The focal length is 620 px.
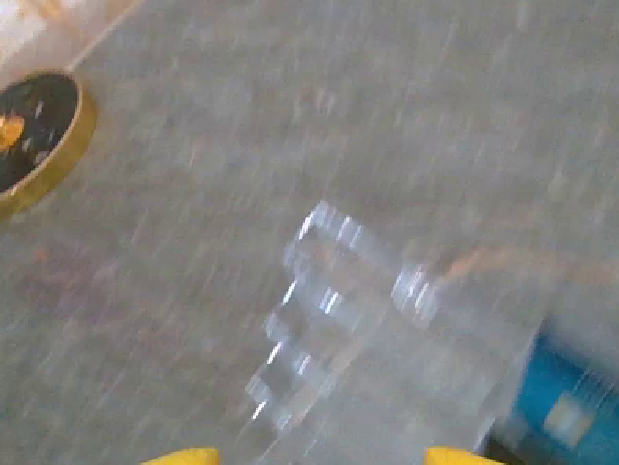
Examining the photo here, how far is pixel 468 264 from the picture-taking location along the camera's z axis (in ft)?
1.049

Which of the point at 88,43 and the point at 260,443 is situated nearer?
the point at 260,443

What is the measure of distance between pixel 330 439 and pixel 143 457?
0.360 ft

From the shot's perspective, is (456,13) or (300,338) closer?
(300,338)

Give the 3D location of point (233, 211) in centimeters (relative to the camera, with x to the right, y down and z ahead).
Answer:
(-5.0, -1.4, 40.8)

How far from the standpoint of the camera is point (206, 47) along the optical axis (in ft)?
1.726

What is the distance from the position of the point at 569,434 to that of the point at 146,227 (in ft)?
1.070

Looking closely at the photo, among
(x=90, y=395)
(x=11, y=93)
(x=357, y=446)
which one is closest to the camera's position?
(x=357, y=446)

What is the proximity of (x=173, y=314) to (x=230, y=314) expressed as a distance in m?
0.041

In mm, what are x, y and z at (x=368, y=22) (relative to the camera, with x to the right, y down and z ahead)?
(44, -156, 460)

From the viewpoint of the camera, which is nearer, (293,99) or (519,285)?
(519,285)

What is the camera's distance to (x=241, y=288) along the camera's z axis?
0.371 meters

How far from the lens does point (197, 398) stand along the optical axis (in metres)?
0.341

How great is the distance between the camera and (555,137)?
342mm

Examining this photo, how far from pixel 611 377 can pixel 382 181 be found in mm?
226

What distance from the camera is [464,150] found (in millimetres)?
362

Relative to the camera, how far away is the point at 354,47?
0.451 meters

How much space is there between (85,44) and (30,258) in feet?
1.044

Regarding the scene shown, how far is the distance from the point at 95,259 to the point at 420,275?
23.7 centimetres

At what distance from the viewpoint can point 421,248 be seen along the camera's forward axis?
1.103 ft

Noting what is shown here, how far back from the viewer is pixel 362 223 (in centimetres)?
36.2

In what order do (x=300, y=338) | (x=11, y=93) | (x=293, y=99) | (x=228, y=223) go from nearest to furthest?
1. (x=300, y=338)
2. (x=228, y=223)
3. (x=293, y=99)
4. (x=11, y=93)

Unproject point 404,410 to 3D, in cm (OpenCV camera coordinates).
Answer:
(4.5, 8.5, 29.0)
